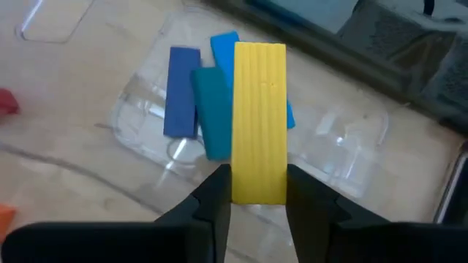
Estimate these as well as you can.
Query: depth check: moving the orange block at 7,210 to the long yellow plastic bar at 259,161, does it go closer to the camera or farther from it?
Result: closer
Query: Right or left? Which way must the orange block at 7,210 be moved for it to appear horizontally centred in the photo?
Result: right
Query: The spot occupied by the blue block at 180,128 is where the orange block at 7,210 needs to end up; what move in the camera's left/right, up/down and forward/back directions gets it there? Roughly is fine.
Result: right 137 millimeters, up 66 millimeters and forward 4 millimeters
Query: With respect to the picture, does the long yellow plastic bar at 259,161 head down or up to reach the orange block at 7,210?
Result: down
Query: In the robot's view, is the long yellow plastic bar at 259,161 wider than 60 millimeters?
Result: no
